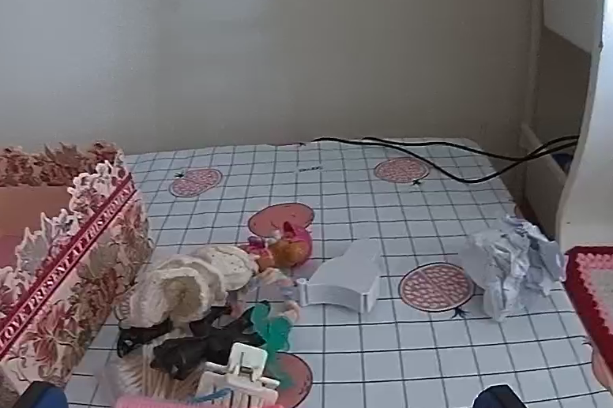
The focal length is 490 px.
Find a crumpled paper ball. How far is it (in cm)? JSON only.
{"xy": [515, 263], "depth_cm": 33.6}
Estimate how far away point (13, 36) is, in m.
0.657
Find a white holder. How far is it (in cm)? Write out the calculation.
Position in the image: (349, 283)
Opposite edges: (316, 269), (380, 280)
Size in the image = sqrt((380 - 316)^2 + (280 - 269)^2) = 65 px
Physical size ≈ 5.5 cm
Depth = focal length * physical size / size in the image = 490 * 5.5 / 65 = 41.5 cm
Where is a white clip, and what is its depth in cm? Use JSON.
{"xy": [238, 370], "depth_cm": 30.2}
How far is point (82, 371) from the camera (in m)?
0.373
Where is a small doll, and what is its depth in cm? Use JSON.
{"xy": [286, 248], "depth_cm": 43.0}
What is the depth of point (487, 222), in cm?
48.0
